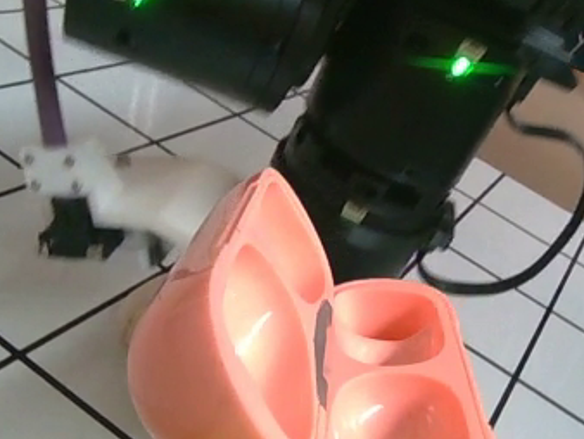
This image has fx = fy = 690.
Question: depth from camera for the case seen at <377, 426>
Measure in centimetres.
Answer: About 7.7 centimeters

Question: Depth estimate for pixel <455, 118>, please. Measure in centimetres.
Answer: About 19.2 centimeters

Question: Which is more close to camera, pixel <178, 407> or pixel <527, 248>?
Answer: Pixel <178, 407>

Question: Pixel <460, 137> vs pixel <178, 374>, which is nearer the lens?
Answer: Pixel <178, 374>

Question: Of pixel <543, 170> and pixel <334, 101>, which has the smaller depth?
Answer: Pixel <334, 101>

